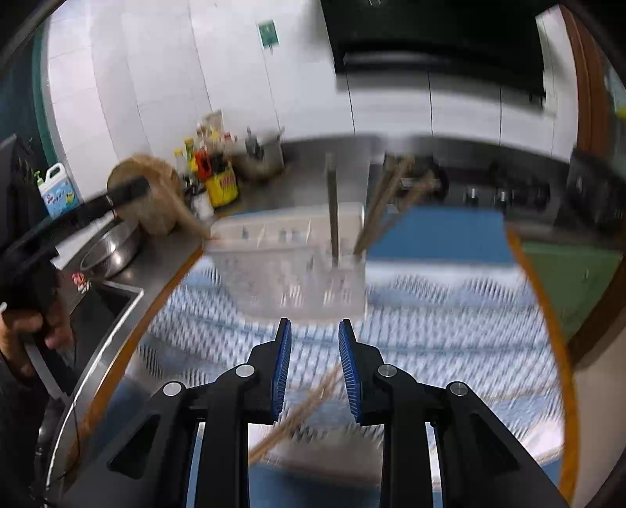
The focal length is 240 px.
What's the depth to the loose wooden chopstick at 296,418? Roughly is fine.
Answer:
0.24 m
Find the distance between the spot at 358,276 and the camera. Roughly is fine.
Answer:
0.27 m
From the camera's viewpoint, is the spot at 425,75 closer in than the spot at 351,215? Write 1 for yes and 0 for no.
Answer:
0
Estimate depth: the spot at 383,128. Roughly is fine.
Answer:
0.84 m
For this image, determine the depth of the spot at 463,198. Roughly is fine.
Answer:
0.59 m
